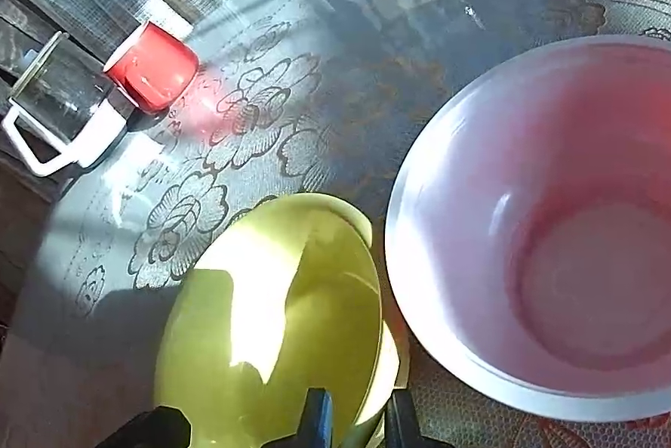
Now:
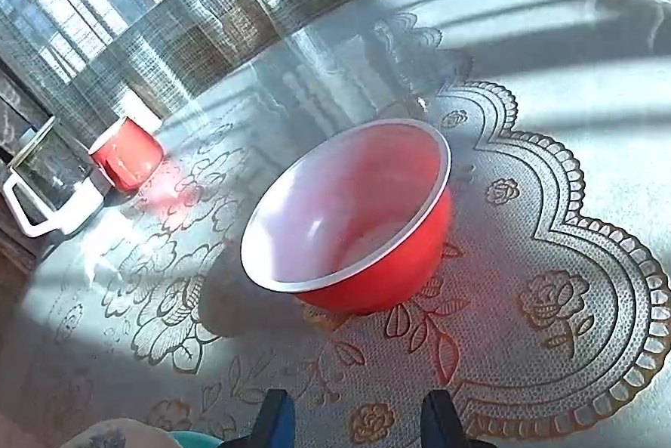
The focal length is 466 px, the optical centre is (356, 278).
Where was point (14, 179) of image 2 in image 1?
[16, 111]
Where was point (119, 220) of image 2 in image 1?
[147, 150]
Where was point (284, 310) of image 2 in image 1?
hidden
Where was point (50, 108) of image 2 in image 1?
[62, 23]
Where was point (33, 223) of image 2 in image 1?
[43, 160]
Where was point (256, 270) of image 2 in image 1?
[432, 328]
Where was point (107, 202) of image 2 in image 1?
[131, 125]
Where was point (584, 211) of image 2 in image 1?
out of view
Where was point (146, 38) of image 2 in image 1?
out of view
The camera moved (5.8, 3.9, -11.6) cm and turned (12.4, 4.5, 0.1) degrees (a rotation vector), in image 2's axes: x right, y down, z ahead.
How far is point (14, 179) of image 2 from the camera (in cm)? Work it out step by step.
Match in image 1: (16, 111)
Lens distortion: too large to triangulate
Estimated depth ≈ 55.6 cm
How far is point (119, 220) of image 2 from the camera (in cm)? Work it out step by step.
Match in image 1: (147, 150)
Lens distortion: too large to triangulate
Estimated depth ≈ 56.0 cm
